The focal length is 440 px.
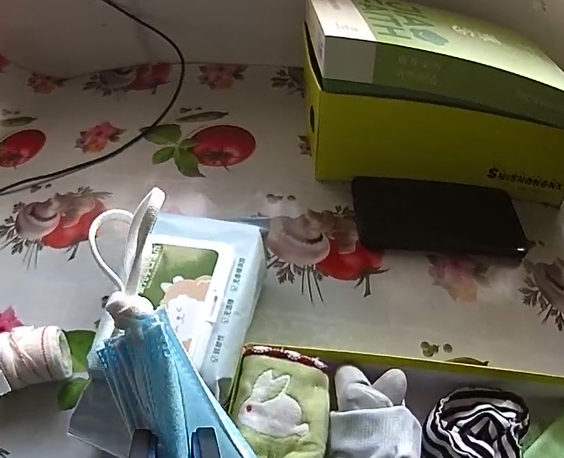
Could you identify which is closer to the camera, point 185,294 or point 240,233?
point 185,294

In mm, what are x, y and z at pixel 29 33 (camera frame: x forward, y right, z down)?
(483, -310, -286)

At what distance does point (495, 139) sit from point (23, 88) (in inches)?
22.41

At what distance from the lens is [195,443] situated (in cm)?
10.0

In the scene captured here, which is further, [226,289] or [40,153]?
[40,153]

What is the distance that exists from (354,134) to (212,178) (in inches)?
5.48

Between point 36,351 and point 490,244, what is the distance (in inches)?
14.72

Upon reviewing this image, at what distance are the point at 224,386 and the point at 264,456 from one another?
0.045 metres

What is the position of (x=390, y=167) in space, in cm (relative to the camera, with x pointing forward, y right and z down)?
(39.3, 10.0, -5.8)

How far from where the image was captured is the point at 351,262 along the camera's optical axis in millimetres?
351

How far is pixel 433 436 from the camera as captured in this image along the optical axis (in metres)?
0.238

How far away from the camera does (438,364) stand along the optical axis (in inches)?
10.33

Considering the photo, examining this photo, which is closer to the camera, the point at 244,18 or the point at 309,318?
the point at 309,318

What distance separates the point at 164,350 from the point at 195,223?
19.6cm

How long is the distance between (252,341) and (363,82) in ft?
0.702

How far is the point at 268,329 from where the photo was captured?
12.23 inches

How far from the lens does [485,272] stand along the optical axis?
0.350 meters

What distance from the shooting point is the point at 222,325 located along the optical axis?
0.244m

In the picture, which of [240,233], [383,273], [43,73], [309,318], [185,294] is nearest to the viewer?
[185,294]

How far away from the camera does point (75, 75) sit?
54.4 cm

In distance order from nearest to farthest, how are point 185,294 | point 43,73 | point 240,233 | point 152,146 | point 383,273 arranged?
point 185,294 < point 240,233 < point 383,273 < point 152,146 < point 43,73

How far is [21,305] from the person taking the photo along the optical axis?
1.049 ft

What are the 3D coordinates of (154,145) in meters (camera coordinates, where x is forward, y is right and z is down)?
(0.445, -0.129, -0.091)
